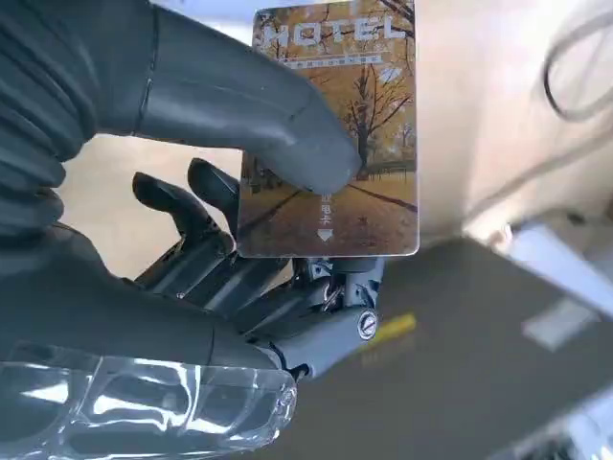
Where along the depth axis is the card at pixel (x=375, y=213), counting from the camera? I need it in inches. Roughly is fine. Approx. 5 in
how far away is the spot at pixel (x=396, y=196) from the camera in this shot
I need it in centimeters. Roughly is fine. Approx. 12 cm
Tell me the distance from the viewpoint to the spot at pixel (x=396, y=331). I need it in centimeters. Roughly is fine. Approx. 42 cm
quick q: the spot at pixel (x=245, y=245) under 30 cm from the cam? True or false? True
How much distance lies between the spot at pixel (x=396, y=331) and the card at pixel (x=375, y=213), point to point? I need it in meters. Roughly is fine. Approx. 0.32 m
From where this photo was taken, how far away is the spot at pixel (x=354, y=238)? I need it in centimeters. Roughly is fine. Approx. 12 cm
